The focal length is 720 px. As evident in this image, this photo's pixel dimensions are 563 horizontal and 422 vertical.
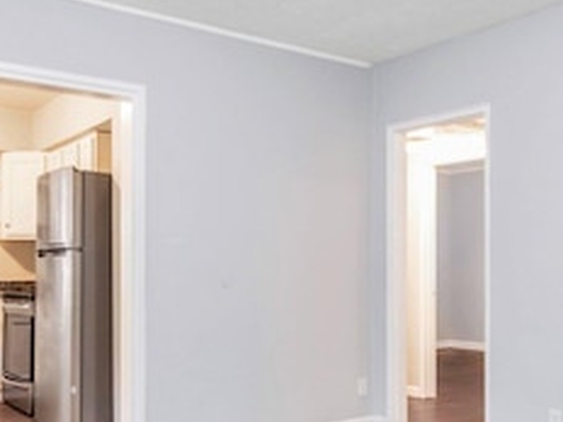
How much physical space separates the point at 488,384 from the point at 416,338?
2115 mm

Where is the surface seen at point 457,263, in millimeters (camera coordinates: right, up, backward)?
(2597, -764, -10495)

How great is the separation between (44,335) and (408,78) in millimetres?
3222

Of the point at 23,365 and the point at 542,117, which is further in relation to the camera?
the point at 23,365

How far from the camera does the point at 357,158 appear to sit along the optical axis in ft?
17.4

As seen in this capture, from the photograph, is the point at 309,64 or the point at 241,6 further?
the point at 309,64

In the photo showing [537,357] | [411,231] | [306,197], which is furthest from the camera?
[411,231]

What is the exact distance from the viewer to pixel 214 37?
4618 millimetres

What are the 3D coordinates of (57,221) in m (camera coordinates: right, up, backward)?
(-1.59, -0.08, -5.13)

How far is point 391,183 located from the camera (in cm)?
524

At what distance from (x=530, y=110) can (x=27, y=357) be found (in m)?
4.20

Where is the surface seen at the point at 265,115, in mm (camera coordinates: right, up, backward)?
(-100, 647, -4832)

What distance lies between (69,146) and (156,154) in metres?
2.14

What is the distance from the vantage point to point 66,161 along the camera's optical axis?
6.21 m

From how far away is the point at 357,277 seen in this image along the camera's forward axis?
5.23 m

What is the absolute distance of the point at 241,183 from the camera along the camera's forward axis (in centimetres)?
470

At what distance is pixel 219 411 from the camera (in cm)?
451

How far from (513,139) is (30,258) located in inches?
199

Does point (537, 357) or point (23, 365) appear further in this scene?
point (23, 365)

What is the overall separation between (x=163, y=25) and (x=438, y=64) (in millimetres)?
1859

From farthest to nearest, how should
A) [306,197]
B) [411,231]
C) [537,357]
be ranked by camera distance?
[411,231] → [306,197] → [537,357]

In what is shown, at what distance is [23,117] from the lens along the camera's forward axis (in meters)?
7.43

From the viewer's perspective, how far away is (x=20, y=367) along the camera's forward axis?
19.4ft
